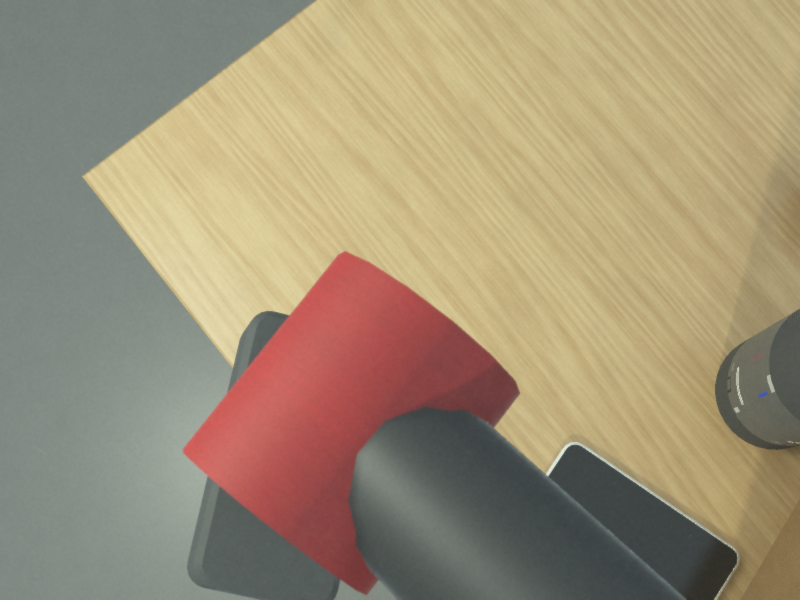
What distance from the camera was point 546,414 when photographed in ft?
3.335

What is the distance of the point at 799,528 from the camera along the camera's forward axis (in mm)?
956

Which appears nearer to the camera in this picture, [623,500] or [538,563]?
[538,563]

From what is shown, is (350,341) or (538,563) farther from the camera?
(350,341)

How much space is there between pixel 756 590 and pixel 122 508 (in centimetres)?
89.9

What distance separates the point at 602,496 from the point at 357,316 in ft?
2.074

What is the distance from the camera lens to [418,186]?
41.31 inches

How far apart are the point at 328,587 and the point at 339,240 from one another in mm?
534

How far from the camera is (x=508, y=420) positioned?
101.6 centimetres

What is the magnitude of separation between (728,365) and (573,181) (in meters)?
0.188

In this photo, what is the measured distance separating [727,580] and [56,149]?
107.9cm

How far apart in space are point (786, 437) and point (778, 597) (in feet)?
0.360

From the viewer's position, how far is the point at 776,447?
0.990 meters

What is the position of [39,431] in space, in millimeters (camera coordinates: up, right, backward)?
(-163, -448, -1650)

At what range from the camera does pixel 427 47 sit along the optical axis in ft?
3.510

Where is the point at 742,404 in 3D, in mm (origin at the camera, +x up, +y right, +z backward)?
(-75, 244, -947)

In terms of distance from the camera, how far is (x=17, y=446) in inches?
64.83

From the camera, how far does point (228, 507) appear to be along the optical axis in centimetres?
53.0

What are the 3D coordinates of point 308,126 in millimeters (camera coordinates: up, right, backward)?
(138, -73, -1058)

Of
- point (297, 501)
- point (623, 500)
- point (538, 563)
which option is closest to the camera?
point (538, 563)

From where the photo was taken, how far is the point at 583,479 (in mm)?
999

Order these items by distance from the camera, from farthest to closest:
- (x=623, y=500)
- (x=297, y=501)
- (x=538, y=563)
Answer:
(x=623, y=500)
(x=297, y=501)
(x=538, y=563)
